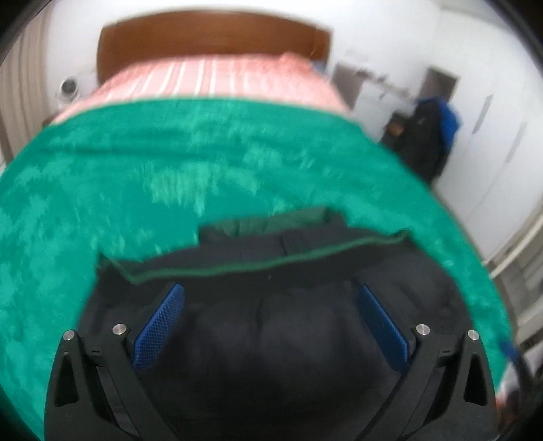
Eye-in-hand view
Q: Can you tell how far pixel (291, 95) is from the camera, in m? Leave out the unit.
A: 1.035
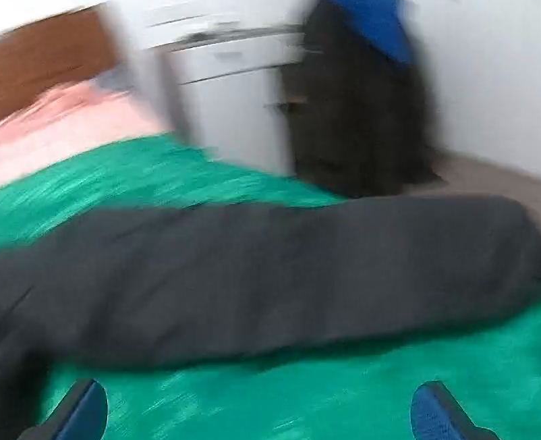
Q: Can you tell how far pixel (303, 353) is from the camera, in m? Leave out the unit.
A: 0.240
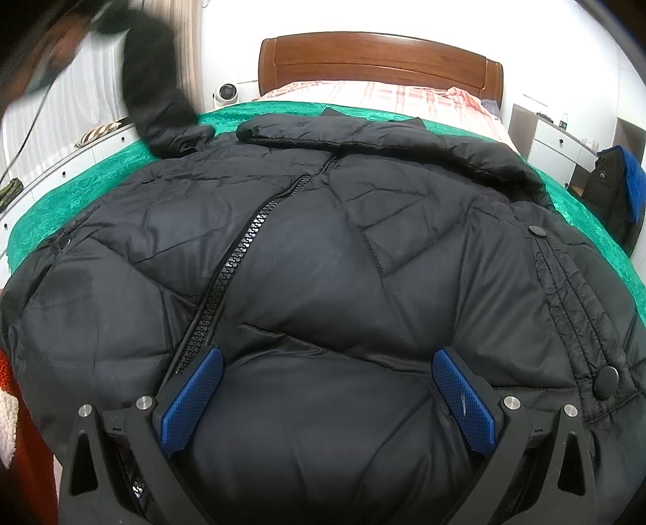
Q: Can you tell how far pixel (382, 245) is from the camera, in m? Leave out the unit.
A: 0.124
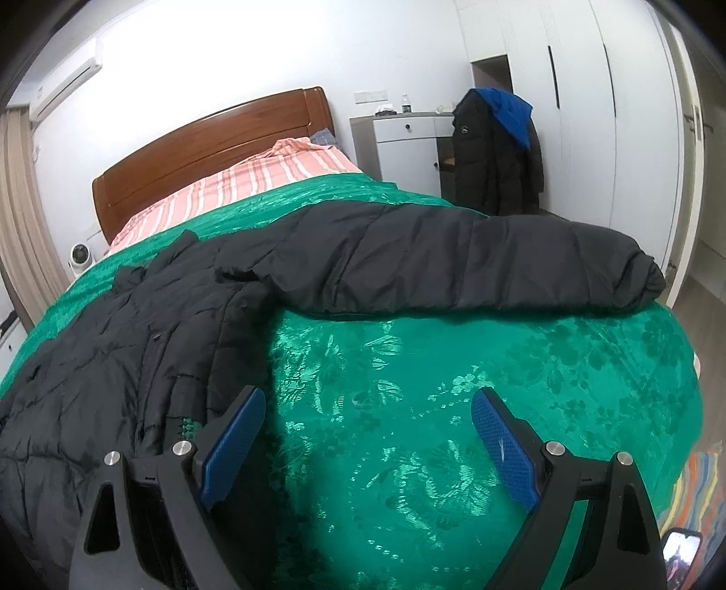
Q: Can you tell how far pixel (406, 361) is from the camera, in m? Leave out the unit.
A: 0.179
